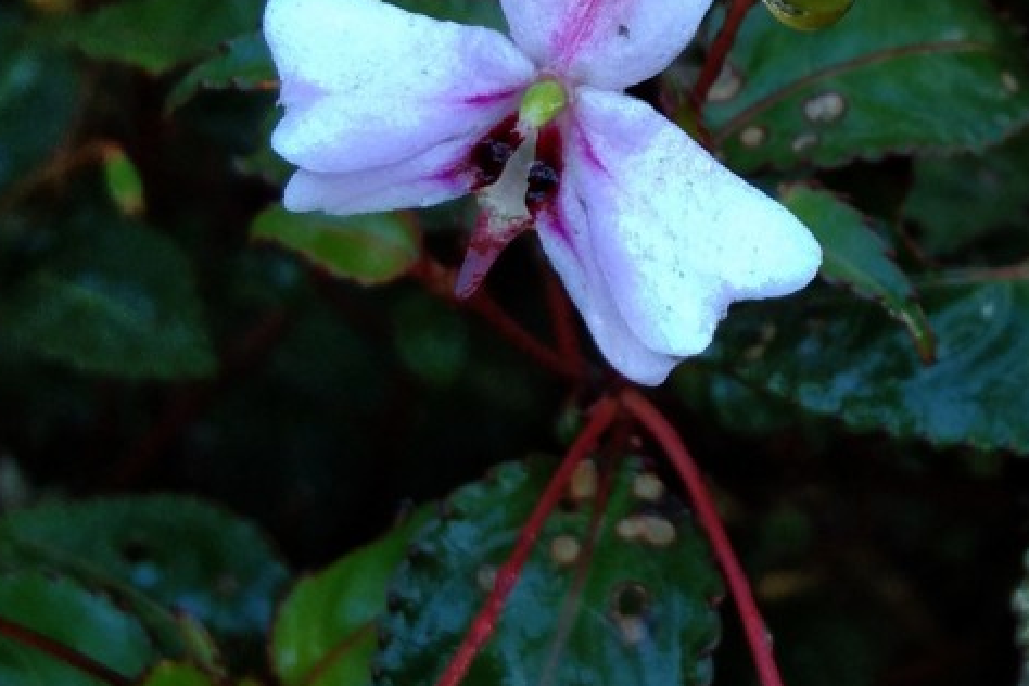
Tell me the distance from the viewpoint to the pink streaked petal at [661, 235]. I'd say 13.0 cm.
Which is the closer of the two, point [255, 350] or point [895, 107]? Point [895, 107] is the nearer one.
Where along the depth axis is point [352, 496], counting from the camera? About 23.7 cm.
